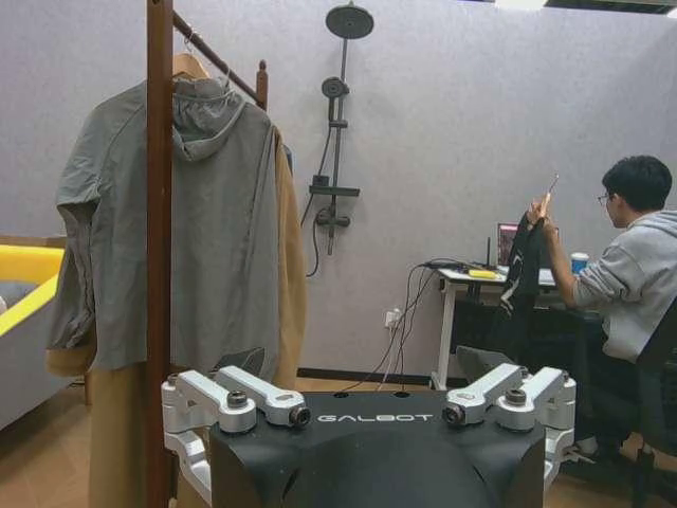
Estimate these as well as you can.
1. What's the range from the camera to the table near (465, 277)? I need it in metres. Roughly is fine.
1.7 m
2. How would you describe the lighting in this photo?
The room is evenly lit by indoor lighting, with bright lights at the top of the picture.
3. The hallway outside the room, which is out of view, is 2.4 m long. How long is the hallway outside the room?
The hallway is 2.4 m long.
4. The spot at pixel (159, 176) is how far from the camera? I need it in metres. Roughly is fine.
0.8 m
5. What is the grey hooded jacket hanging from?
The grey hooded jacket is on a hanger on a wooden clothes rack.
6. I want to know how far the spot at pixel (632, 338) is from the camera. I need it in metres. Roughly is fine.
1.2 m
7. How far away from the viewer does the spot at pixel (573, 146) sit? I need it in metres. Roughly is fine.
2.1 m
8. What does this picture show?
A robot labelled GALBOT is in a room with clothes on a wooden rack, a shower fixture on the wall, and a person in a grey hoodie sitting at a desk holding up a dark item.
